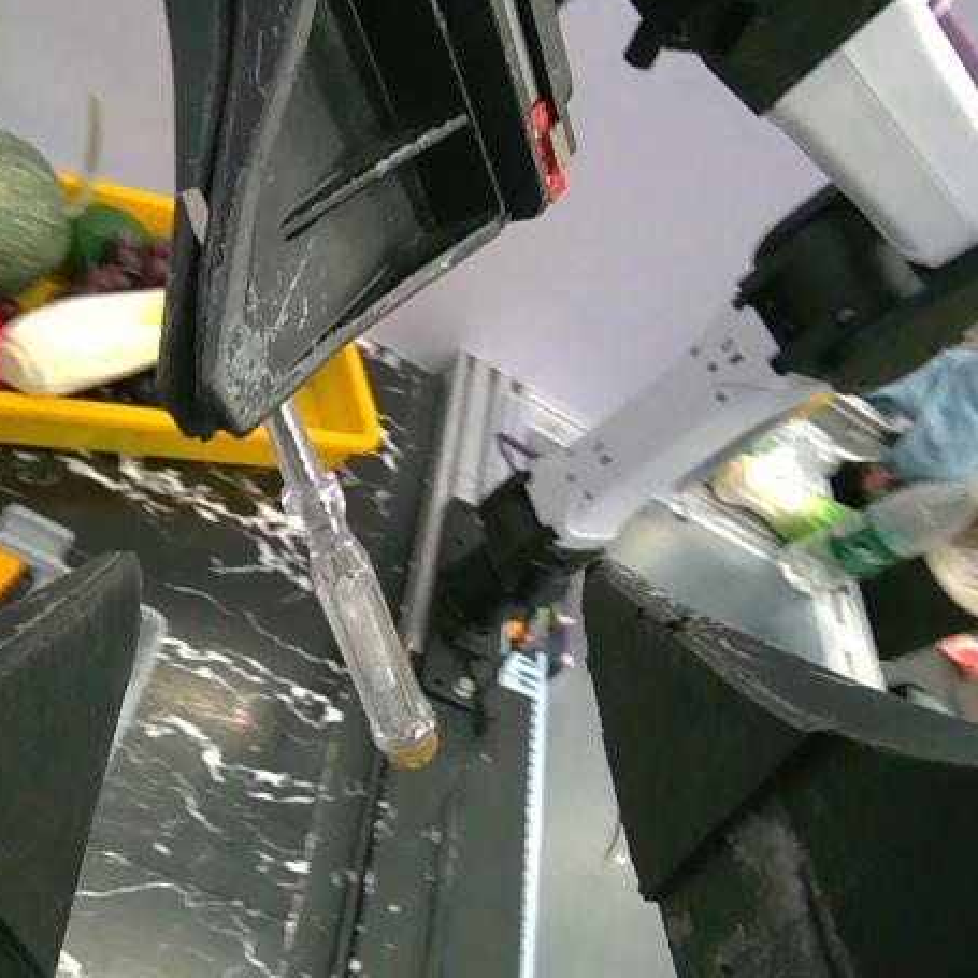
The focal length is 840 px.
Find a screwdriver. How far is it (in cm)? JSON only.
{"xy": [360, 620], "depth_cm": 17.8}
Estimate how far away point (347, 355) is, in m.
0.717
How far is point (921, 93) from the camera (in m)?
0.304
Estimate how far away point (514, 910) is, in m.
0.569
